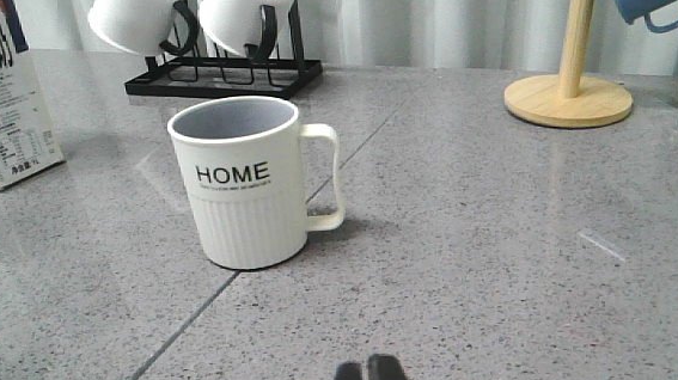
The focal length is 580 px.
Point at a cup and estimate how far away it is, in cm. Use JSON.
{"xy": [237, 143], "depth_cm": 33.8}
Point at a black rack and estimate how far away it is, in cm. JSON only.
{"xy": [189, 75], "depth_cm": 79.9}
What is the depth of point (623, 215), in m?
0.42
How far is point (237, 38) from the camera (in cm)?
65.5
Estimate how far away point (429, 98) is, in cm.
67.0
